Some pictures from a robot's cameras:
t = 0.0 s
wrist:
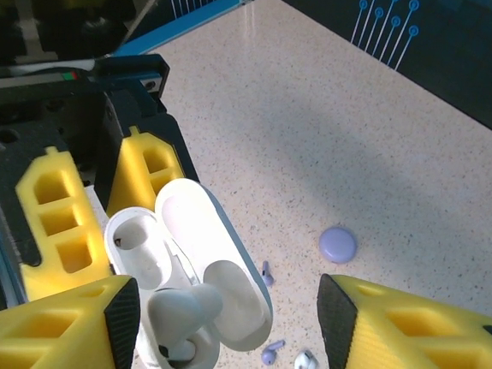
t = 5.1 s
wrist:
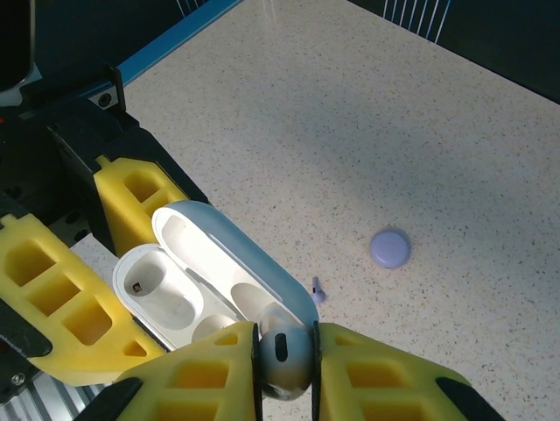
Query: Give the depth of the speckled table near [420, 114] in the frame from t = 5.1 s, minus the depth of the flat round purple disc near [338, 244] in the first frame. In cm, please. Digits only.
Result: 8.0
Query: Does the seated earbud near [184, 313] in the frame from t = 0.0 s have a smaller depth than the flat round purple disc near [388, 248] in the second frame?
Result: yes
